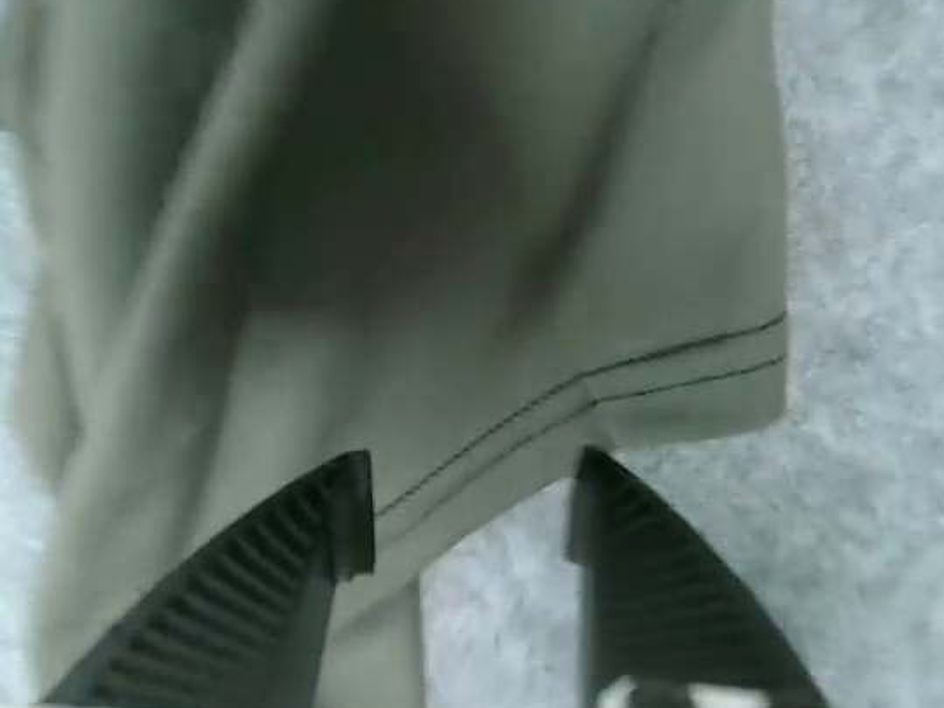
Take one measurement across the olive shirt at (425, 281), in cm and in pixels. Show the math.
Physical size ≈ 17.9 cm
Edges: (32, 306), (785, 260)
Size in pixels = √((785 - 32)² + (306 - 260)²) = 754 px
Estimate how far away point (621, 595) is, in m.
0.096
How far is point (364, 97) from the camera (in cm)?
16.4
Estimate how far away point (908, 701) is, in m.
0.185
